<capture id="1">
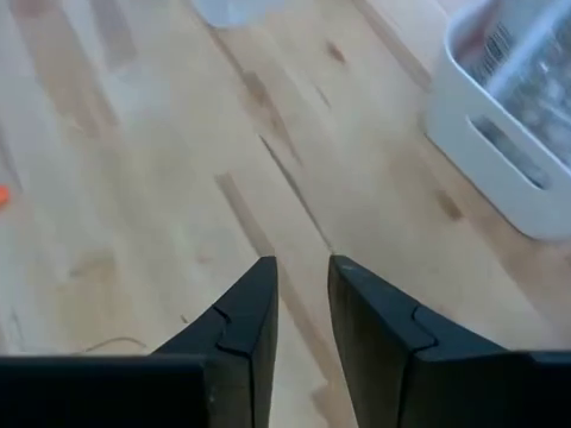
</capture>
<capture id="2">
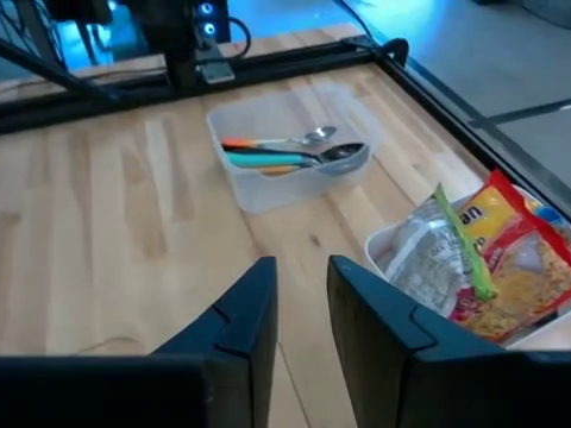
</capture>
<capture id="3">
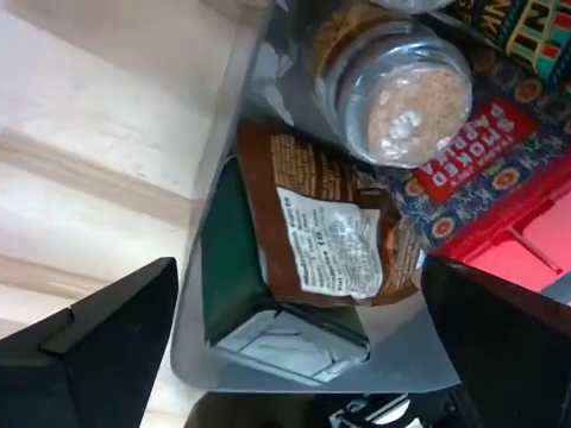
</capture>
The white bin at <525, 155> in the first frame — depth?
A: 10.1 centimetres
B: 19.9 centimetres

B

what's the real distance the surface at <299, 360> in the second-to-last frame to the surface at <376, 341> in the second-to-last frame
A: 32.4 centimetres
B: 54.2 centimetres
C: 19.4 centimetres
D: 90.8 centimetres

A

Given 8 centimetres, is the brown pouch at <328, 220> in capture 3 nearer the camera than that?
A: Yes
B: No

B

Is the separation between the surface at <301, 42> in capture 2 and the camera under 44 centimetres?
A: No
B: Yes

A

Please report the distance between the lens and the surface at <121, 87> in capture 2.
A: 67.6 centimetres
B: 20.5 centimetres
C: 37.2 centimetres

A

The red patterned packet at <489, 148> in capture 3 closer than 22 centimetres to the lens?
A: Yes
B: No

A

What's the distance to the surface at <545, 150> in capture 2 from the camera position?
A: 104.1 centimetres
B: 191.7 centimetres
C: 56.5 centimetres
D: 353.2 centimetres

B

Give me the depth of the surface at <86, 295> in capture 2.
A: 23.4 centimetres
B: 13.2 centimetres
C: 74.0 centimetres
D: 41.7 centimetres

D

